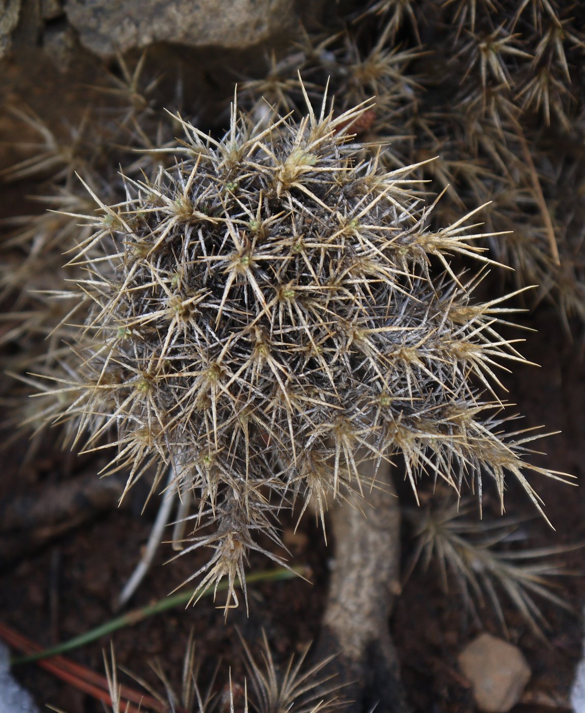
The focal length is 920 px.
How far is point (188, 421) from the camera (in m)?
0.167
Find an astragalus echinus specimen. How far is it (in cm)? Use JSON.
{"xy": [285, 342], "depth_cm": 16.5}
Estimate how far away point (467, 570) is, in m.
0.220
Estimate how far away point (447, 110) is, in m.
0.205
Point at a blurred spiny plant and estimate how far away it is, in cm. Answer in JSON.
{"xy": [486, 561], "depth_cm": 22.1}
